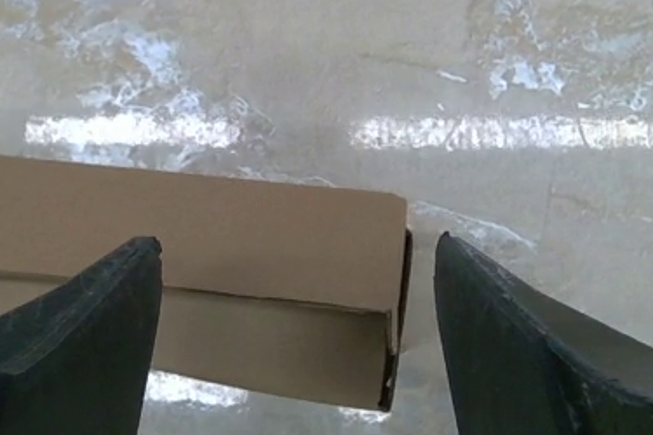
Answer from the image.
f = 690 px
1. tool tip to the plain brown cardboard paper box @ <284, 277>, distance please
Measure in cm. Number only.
3.4
